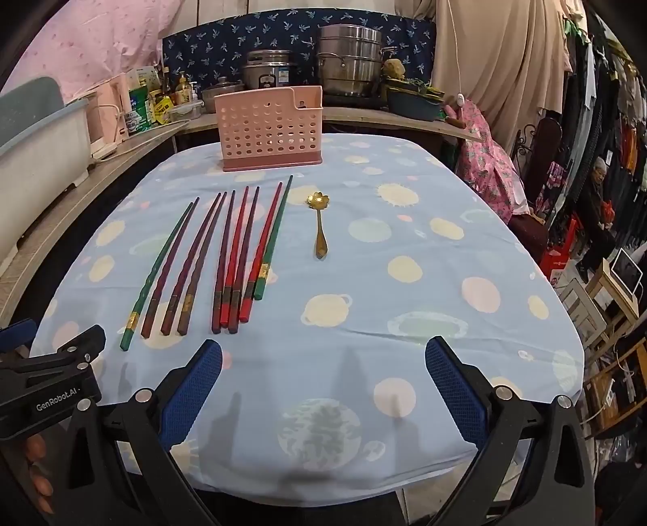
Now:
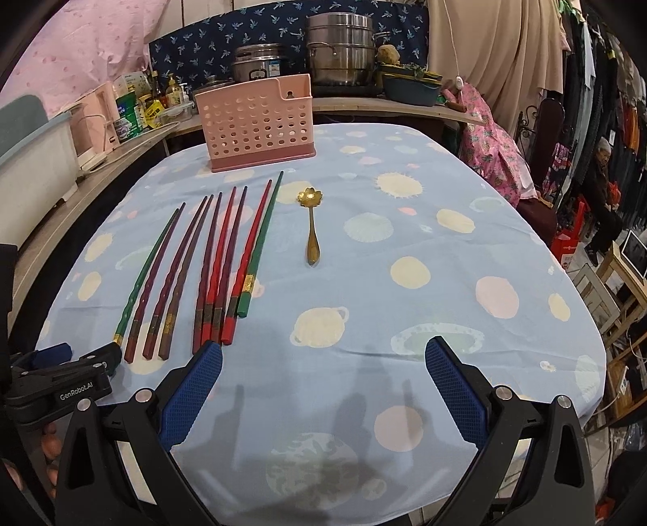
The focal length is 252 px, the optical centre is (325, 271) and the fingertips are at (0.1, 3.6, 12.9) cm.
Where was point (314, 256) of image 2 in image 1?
[322, 251]
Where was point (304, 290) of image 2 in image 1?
[313, 279]
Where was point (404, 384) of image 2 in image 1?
[398, 360]
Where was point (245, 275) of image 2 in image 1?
[261, 264]
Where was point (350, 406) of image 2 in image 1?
[353, 376]
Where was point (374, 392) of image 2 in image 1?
[373, 365]
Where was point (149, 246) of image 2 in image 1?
[164, 234]
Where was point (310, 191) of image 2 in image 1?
[318, 195]
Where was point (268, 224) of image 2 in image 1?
[280, 222]
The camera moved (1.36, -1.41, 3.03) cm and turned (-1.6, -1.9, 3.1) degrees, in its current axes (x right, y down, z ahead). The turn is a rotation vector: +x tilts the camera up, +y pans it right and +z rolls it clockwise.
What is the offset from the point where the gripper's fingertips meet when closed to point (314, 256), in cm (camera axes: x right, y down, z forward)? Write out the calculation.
Same point in image 1: (322, 251)
Lens distortion: small
With the camera's turn undone = (322, 251) rotated by (1.6, 1.9, -3.1) degrees = (329, 244)
Shift in x = 329 − 314 = 15 px
Pixels from centre = 329 − 325 = 4 px
Depth = (focal length × move right − pixels from centre × move ahead) / shift = (252 × 1.36 − 4 × 3.03) / 15 = (342.72 − 12.12) / 15 = 330.6 / 15 = 22.0 cm
Right of the camera = (x − centre x) × depth / focal length = (314 − 325) × 22.0 / 252 = -1.0 cm
Down from the camera = (y − centre y) × depth / focal length = (256 − 271) × 22.0 / 252 = -1.3 cm
From the fingertips = (right, down, depth) − fingertips = (-1.0, -1.3, 22.0) − (0.1, 3.6, 12.9) = (-1.1, -4.9, 9.1) cm
Between the fingers? no
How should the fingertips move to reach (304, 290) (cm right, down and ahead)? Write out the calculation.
Same point in image 1: (313, 279)
Lens distortion: small
With the camera's turn undone = (313, 279) rotated by (1.6, 1.9, -3.1) degrees = (322, 272)
Shift in x = 322 − 304 = 18 px
Pixels from centre = 322 − 325 = -3 px
Depth = (focal length × move right − pixels from centre × move ahead) / shift = (252 × 1.36 − (-3) × 3.03) / 18 = (342.72 − (-9.09)) / 18 = 351.81 / 18 = 19.5 cm
Right of the camera = (x − centre x) × depth / focal length = (304 − 325) × 19.5 / 252 = -1.6 cm
Down from the camera = (y − centre y) × depth / focal length = (290 − 271) × 19.5 / 252 = 1.5 cm
From the fingertips = (right, down, depth) − fingertips = (-1.6, 1.5, 19.5) − (0.1, 3.6, 12.9) = (-1.7, -2.1, 6.6) cm
Between the fingers? no
